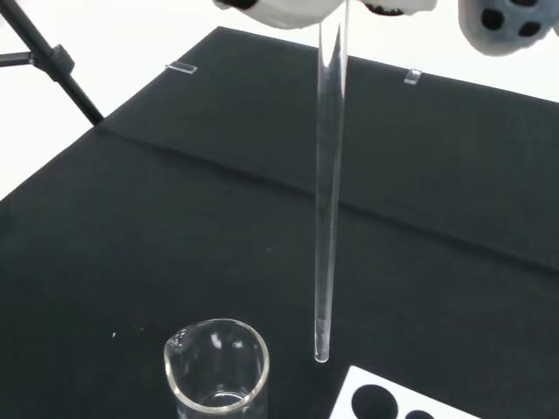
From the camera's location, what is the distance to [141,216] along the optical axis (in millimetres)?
585

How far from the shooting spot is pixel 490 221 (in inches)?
23.20

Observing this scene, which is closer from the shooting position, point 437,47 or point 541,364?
point 541,364

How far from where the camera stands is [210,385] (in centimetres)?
41.2

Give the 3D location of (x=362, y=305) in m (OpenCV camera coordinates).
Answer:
(0.077, 0.090, 0.506)

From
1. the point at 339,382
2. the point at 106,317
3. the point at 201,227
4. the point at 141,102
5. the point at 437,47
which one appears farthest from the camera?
the point at 437,47

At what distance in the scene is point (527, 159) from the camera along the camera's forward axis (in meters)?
0.669

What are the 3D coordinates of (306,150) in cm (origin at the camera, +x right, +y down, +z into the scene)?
(3.1, -7.6, 67.5)

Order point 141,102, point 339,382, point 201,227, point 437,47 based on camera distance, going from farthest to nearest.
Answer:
1. point 437,47
2. point 141,102
3. point 201,227
4. point 339,382

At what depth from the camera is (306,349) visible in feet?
1.544

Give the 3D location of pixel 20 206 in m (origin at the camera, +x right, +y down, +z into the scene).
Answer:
(-0.288, -0.004, 0.593)

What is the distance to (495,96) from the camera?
772mm

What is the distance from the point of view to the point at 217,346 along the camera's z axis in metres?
0.388

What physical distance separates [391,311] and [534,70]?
533mm

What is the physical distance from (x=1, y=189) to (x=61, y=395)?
373mm

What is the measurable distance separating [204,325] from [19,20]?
45.5 centimetres

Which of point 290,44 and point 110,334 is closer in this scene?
point 110,334

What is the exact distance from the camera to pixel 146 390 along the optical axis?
1.448ft

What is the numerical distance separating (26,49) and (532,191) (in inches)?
25.42

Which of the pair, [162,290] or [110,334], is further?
[162,290]

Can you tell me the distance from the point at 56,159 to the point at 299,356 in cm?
39.3

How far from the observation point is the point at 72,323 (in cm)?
48.6

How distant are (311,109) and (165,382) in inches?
17.00
